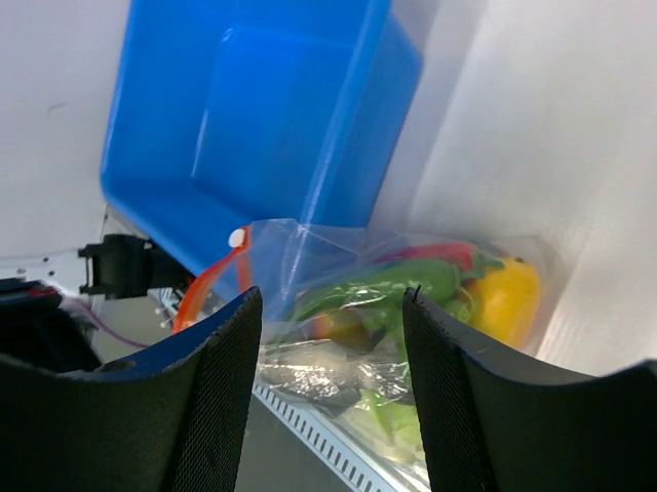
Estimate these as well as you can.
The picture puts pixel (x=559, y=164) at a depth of 32.9 cm.
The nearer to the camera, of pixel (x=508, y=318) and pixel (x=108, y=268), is pixel (x=508, y=318).
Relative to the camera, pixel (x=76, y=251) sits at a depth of 50.6 cm.
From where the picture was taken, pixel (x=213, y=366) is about 8.5 cm away.
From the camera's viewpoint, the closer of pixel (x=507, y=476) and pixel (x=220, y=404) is pixel (x=507, y=476).
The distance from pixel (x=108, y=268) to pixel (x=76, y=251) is 4.3 cm.
